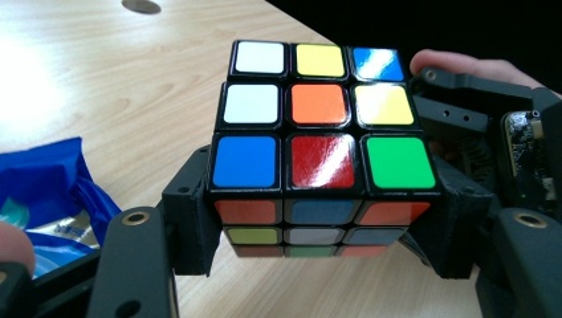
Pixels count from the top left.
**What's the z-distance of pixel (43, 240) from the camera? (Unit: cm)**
Somewhere near 15.6 cm.

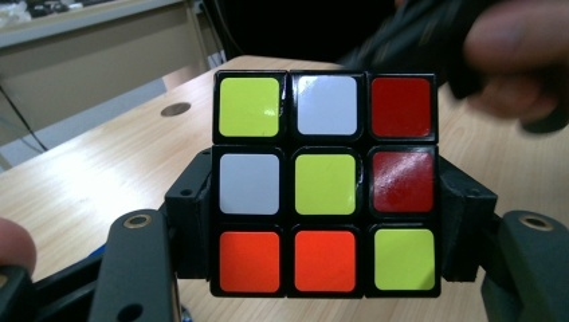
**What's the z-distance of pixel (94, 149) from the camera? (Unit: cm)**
Somewhere near 39.7 cm.

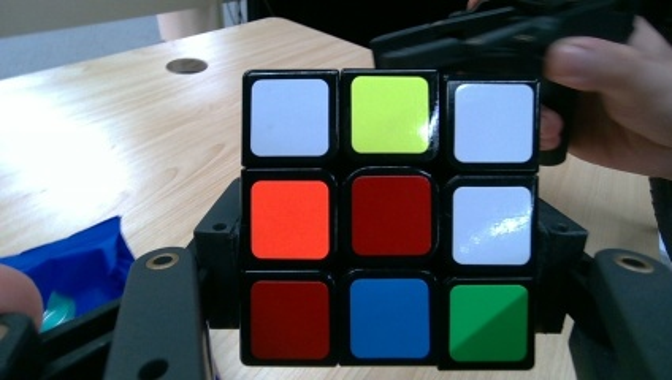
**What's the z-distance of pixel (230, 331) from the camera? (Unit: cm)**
Somewhere near 18.9 cm.

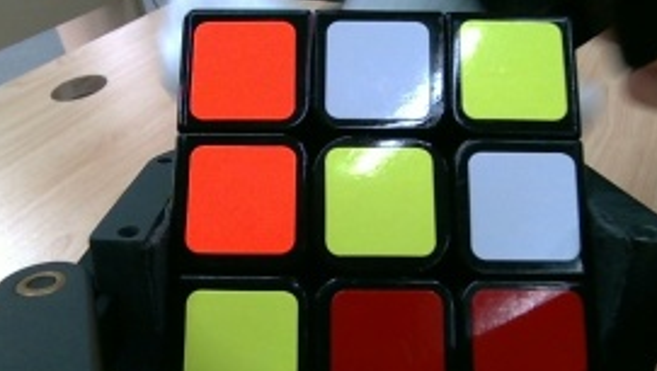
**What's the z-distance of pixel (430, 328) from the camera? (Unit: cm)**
Somewhere near 7.5 cm.

